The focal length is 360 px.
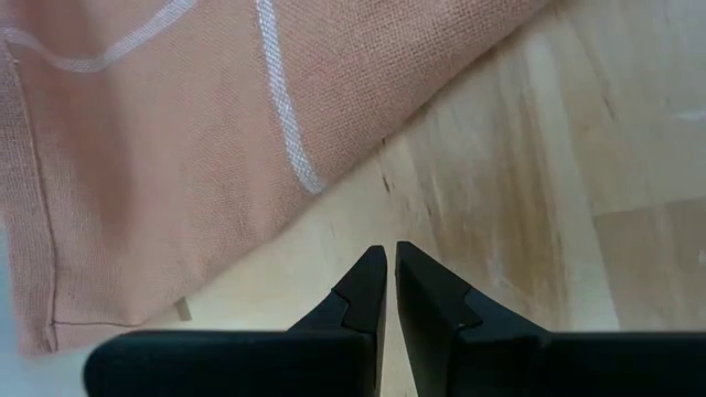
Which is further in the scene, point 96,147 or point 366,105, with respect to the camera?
point 96,147

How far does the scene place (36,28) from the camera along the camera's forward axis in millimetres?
160

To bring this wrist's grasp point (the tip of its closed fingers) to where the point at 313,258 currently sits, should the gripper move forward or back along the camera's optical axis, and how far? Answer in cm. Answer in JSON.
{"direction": "forward", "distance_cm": 3.0}

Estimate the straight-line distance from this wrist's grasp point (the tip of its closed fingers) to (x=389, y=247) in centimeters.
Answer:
1.6

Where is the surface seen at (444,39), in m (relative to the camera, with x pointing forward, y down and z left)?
(0.100, -0.046, -0.025)

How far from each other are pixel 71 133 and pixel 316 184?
12.7cm

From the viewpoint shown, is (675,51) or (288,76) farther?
(288,76)

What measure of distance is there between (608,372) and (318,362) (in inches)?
1.13

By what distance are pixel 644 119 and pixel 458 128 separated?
4.6 cm

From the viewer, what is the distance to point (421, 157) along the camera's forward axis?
0.375 ft

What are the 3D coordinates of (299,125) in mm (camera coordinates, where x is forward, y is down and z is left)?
(124, -26, 19)

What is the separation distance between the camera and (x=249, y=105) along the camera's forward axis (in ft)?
0.441

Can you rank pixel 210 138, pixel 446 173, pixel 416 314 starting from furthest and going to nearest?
pixel 210 138
pixel 446 173
pixel 416 314

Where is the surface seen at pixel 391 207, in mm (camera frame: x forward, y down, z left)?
(122, 2, -12)

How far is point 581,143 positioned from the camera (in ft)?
0.312

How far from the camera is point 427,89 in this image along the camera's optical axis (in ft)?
0.350

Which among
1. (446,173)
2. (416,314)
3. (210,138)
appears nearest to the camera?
(416,314)

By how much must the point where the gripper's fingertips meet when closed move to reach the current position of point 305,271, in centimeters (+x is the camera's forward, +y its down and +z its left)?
(3.3, 0.9, 3.0)

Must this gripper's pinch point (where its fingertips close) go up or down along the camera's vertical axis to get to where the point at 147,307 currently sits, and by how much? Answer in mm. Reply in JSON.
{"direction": "down", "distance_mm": 35}

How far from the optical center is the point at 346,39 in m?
0.111

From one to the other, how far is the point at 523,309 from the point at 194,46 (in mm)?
155

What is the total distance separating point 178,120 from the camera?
0.507 feet

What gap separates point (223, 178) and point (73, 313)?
0.367ft

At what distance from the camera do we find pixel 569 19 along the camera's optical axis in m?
0.091

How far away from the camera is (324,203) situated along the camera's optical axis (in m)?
0.133

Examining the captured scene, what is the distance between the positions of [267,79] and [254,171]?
0.113 feet

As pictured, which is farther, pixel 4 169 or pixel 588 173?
pixel 4 169
